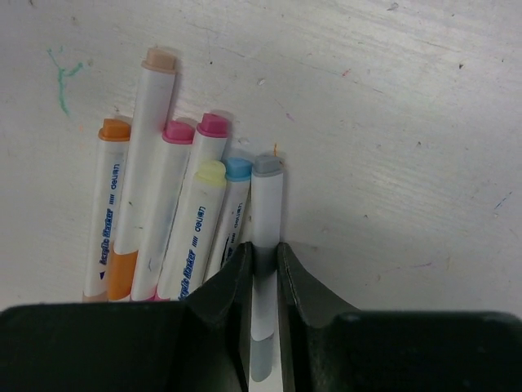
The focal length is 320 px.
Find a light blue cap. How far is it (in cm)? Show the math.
Position in the image: (238, 167)
Edges: (226, 169), (251, 169)
Size in pixels = 251 − 226 = 25 px
Physical size ≈ 1.0 cm
Depth = focal length × physical size / size in pixels = 320 × 1.0 / 25 = 12.8 cm
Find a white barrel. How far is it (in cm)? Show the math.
Position in the image: (189, 256)
Edges: (181, 228), (213, 236)
Size in pixels = √((213 − 181)² + (236 − 228)²) = 33 px
Physical size ≈ 1.5 cm
Depth = focal length × physical size / size in pixels = 320 × 1.5 / 33 = 14.5 cm
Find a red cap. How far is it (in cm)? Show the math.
Position in the image: (213, 126)
Edges: (199, 123), (227, 128)
Size in pixels = √((227 − 199)² + (128 − 123)²) = 28 px
Physical size ≈ 1.1 cm
Depth = focal length × physical size / size in pixels = 320 × 1.1 / 28 = 12.6 cm
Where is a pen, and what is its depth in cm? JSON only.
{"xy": [115, 134], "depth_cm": 13.2}
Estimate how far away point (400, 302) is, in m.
0.152
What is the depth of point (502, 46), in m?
0.110
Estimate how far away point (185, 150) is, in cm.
13.2
